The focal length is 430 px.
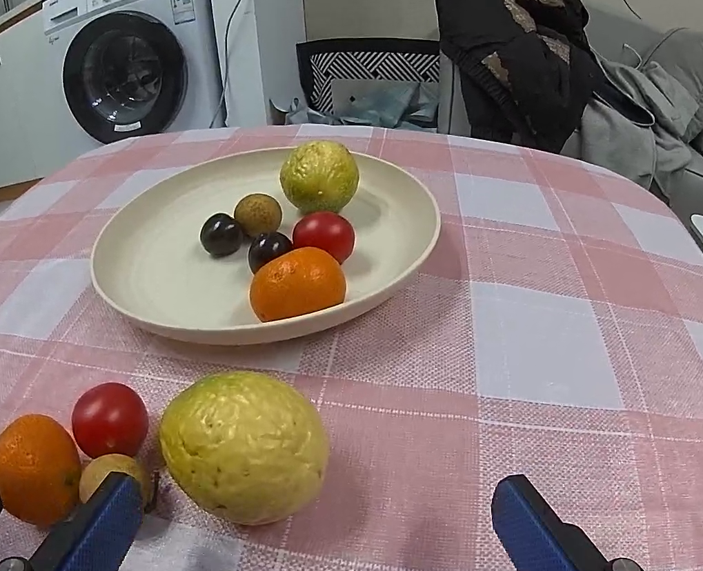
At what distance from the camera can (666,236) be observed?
0.27 m

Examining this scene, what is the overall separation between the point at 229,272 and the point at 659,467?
0.736 ft

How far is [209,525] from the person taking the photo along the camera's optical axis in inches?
4.47

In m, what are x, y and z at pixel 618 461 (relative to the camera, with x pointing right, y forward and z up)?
(0.105, 0.128, -0.062)

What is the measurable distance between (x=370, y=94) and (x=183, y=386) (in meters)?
1.51

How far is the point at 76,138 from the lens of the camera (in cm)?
120.9

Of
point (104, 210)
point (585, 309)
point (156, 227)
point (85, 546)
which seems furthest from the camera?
point (104, 210)

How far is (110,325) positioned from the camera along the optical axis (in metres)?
0.19

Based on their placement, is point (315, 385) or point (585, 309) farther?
point (585, 309)

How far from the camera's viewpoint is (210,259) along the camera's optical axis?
0.749ft

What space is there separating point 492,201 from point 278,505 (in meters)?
0.25

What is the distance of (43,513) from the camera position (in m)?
0.10

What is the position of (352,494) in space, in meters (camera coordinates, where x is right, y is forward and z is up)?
(0.001, 0.124, -0.067)

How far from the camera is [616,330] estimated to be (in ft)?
0.60

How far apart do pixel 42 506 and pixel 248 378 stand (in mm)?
85

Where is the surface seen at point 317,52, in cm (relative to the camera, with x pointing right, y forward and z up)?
(-10.5, 136.8, 85.9)

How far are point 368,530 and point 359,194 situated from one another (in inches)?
8.17

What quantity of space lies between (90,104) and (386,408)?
1346 mm

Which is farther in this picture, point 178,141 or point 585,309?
point 178,141

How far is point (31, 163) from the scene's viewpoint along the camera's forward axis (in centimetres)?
128.8

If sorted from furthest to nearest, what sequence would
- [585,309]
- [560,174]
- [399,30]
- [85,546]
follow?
1. [399,30]
2. [560,174]
3. [585,309]
4. [85,546]

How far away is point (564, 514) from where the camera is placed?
0.11 meters

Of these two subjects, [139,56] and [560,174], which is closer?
[560,174]
